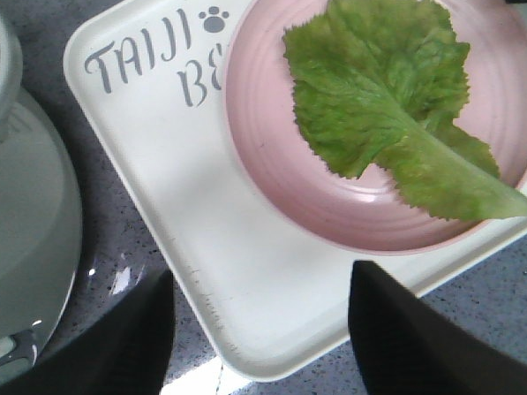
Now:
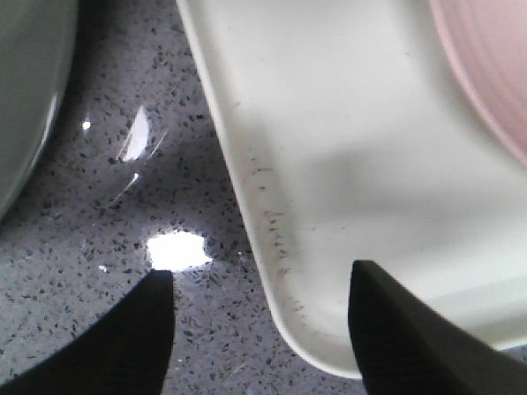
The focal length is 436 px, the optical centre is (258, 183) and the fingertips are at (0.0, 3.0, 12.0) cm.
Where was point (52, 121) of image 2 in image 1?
[74, 278]
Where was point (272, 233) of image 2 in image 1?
[209, 306]
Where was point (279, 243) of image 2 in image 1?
[214, 311]
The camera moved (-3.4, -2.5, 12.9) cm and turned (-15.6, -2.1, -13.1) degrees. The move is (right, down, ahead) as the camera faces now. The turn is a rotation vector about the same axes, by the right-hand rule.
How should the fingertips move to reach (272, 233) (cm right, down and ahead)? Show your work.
Same point in image 1: (209, 306)
Lens distortion: small
With the camera's turn undone = (209, 306) rotated by (15.6, 2.1, 13.1) degrees = (214, 173)
Parallax in y = 173 - 233 = -60 px
Pixels from centre = 173 - 183 = -10 px
Depth = (focal length * move down - pixels from centre * move ahead) / parallax = (436 * (-2.5) - (-10) * 12.9) / (-60) = (-1090 - (-129)) / (-60) = -961 / (-60) = 16.0 cm
Right of the camera = (x - centre x) * depth / focal length = (272 - 258) * 16.0 / 436 = 0.5 cm
Down from the camera = (y - centre y) * depth / focal length = (233 - 183) * 16.0 / 436 = 1.8 cm
Offset = (right, down, depth) - fingertips = (0.5, 1.8, 16.0) - (0.0, 3.0, 12.0) = (0.5, -1.2, 4.0) cm
Would the fingertips close on that exact spot? no
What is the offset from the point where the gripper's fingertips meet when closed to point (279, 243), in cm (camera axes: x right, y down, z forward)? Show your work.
Same point in image 1: (214, 311)
Lens distortion: small
With the camera's turn undone = (214, 311) rotated by (15.6, 2.1, 13.1) degrees = (218, 179)
Parallax in y = 179 - 243 = -64 px
Pixels from centre = 179 - 183 = -4 px
Depth = (focal length * move down - pixels from centre * move ahead) / parallax = (436 * (-2.5) - (-4) * 12.9) / (-64) = (-1090 - (-51.6)) / (-64) = -1038.4 / (-64) = 16.2 cm
Right of the camera = (x - centre x) * depth / focal length = (279 - 258) * 16.2 / 436 = 0.8 cm
Down from the camera = (y - centre y) * depth / focal length = (243 - 183) * 16.2 / 436 = 2.2 cm
Offset = (right, down, depth) - fingertips = (0.8, 2.2, 16.2) - (0.0, 3.0, 12.0) = (0.8, -0.8, 4.2) cm
Would the fingertips close on that exact spot? no
